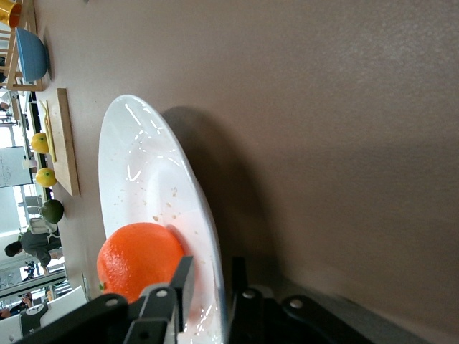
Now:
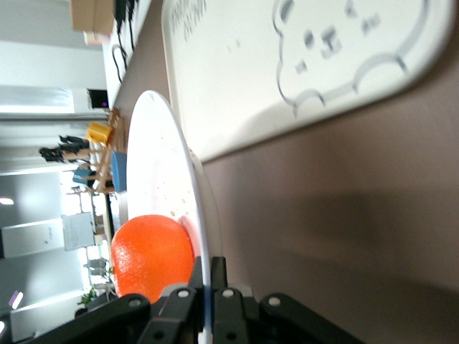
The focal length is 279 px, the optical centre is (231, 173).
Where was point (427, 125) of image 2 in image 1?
out of view
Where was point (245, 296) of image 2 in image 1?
on the gripper
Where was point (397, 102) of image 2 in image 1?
out of view
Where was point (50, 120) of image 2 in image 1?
out of view
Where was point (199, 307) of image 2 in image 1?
on the gripper
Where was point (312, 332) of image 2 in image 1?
on the gripper
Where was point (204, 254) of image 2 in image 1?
moved
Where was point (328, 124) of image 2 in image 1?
out of view
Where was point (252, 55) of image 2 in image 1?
out of view
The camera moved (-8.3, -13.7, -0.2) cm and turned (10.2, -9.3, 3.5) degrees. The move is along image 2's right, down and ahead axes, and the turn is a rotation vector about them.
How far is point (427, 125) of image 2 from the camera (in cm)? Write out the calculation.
Same point in image 1: out of view, so can't triangulate
Depth ≈ 14.3 cm
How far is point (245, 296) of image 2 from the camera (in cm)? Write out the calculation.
Same point in image 1: it moves with the camera, so can't triangulate
Depth ≈ 12.8 cm
